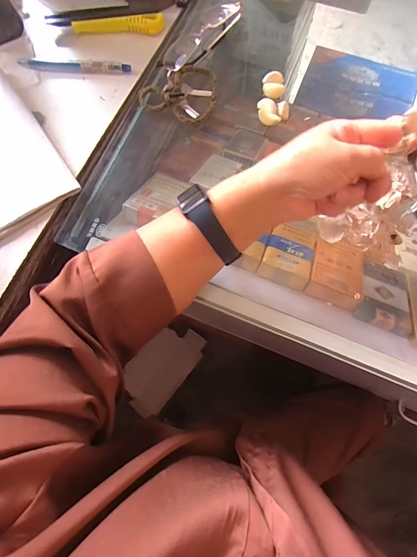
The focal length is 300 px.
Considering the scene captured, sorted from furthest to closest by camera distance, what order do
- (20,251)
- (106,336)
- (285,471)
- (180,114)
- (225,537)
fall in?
(180,114), (20,251), (285,471), (106,336), (225,537)

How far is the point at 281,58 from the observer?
24.64 inches

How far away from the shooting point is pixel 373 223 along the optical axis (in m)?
0.305

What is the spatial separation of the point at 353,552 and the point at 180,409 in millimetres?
927

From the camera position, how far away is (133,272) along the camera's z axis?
0.235 metres

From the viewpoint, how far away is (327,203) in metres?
0.264

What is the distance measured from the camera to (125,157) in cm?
33.8

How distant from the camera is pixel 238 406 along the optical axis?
3.503 ft

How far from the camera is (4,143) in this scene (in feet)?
1.081

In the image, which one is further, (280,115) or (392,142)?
(280,115)

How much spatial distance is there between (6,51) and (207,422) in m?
1.073

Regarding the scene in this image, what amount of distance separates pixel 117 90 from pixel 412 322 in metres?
0.424

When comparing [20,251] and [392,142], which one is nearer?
[392,142]

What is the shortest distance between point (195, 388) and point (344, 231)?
0.927m

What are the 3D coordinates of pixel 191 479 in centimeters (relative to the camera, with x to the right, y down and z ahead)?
(-1.2, 14.5, 21.7)

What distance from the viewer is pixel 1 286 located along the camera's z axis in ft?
0.968

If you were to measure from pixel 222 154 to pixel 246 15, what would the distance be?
30.8 centimetres

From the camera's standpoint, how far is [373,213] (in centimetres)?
30.2

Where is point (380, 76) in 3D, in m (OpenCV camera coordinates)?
(0.444, -0.522, 0.777)

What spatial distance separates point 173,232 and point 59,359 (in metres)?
0.126

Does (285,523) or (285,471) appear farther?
(285,471)

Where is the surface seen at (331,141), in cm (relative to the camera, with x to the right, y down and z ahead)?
(9.3, -10.4, 22.7)

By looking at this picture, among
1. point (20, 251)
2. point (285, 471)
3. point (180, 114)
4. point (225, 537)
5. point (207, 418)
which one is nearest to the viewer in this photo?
point (225, 537)
